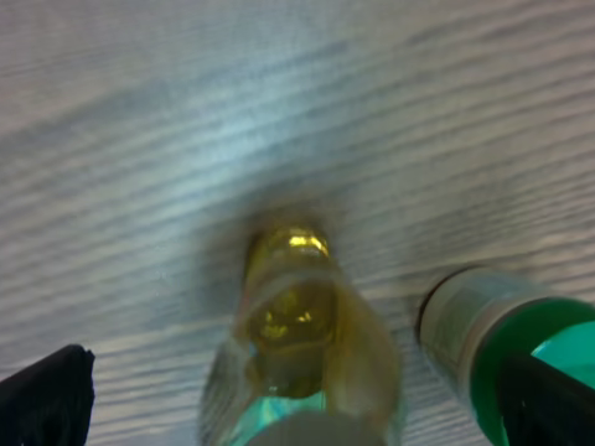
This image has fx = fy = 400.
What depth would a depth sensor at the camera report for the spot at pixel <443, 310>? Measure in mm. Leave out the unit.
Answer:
187
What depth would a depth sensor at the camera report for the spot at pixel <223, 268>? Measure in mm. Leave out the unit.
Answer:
204
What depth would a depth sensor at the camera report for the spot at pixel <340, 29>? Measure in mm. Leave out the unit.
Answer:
194
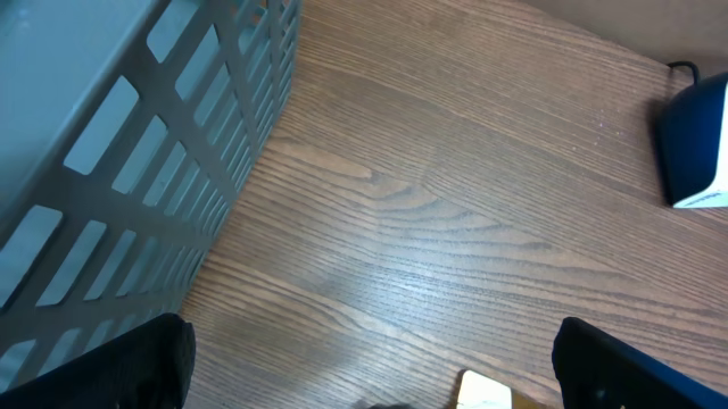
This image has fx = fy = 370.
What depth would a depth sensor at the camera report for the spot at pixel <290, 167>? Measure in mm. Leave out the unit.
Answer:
337
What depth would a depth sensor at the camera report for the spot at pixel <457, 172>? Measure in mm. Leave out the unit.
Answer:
359
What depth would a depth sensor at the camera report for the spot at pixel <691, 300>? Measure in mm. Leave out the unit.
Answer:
364
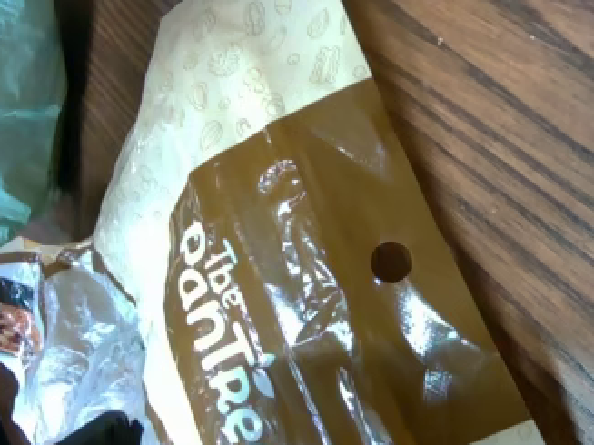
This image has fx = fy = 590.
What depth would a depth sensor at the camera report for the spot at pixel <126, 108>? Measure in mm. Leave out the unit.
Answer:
213
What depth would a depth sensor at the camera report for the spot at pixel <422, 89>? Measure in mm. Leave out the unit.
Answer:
113
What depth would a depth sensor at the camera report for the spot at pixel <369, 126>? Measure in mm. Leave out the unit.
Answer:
115
